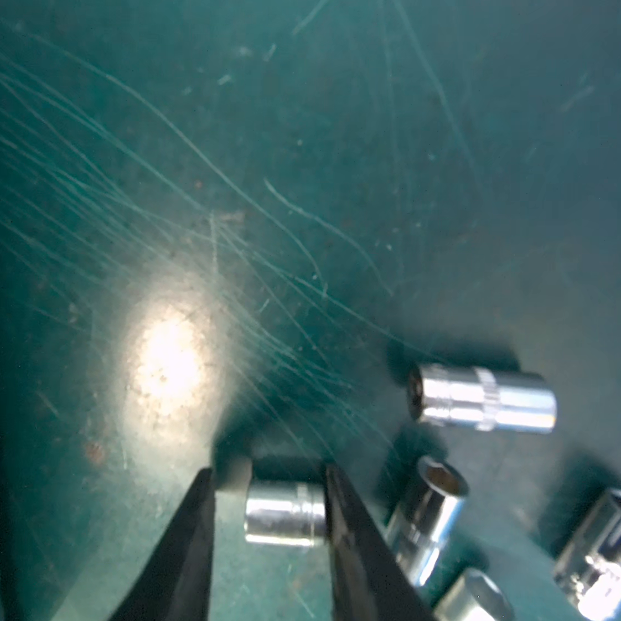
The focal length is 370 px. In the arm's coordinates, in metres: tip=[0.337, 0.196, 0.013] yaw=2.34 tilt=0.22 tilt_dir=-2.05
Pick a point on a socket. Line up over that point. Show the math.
Socket: pixel (286, 514)
Going straight down, the gripper lands at: (262, 504)
Offset right in the image ≈ 0.006 m
Offset up in the image ≈ 0.004 m
Image right, in the arm's axes = (cos(yaw), sin(yaw)) = (cos(2.34), sin(2.34)) = (-0.696, 0.718)
Image up, in the arm's axes = (-sin(yaw), cos(yaw)) = (-0.718, -0.696)
Move = offset right × image right + offset up × image up = 0.006 × (-0.696, 0.718) + 0.004 × (-0.718, -0.696) = (-0.007, 0.002) m
New position = tip + move = (0.337, 0.196) + (-0.007, 0.002) = (0.330, 0.198) m
Distance to move = √((-0.007)² + 0.002²) = 0.007 m
Already lined up (within 0.02 m)? 0.007 < 0.02, so yes
